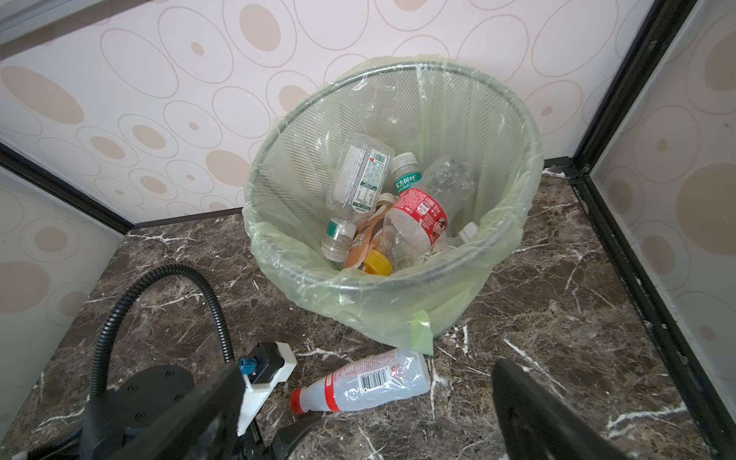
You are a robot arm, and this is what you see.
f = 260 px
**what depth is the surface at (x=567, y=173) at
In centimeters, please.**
About 51.5 cm.

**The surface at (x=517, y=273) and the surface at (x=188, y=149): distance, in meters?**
Approximately 0.697 m.

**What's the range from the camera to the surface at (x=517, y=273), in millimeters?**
421 mm, roughly.

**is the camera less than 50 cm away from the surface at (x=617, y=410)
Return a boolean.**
True

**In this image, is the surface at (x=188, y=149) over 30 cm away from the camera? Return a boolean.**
True

